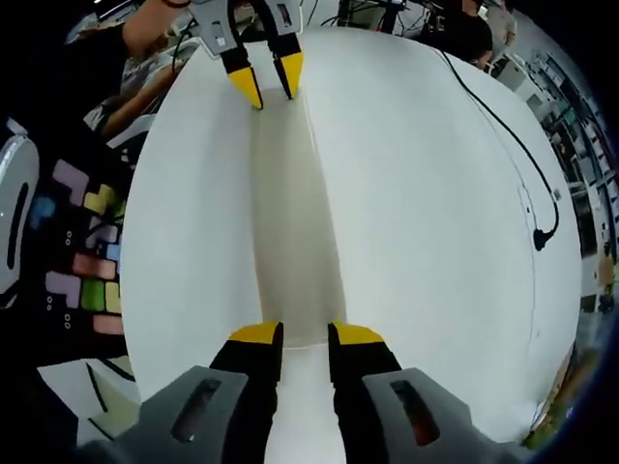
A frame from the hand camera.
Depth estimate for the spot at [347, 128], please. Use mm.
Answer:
196 mm.
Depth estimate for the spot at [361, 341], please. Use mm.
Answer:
81 mm.
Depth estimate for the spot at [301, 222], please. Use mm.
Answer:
133 mm.
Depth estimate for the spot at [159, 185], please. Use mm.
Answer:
179 mm.
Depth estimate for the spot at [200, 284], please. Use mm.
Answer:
156 mm.
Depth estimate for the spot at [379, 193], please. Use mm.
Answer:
177 mm.
